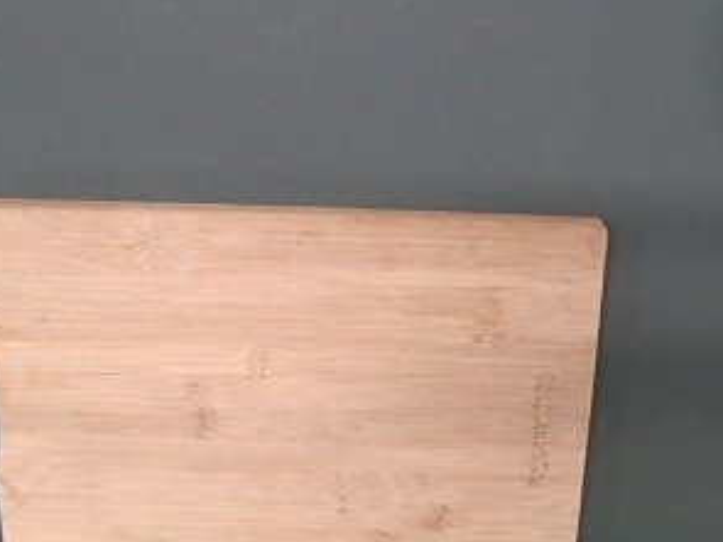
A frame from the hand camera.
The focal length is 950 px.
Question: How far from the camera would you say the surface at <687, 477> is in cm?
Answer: About 53.7 cm.

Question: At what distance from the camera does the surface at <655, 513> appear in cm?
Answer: About 54.4 cm.

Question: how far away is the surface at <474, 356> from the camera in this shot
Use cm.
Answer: About 50.6 cm.

